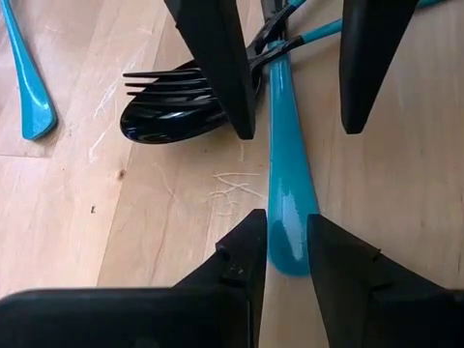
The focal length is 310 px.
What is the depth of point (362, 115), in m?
0.090
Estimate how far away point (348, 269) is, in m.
0.068
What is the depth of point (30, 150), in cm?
16.3
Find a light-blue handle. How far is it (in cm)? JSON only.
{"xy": [285, 145], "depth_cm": 12.2}
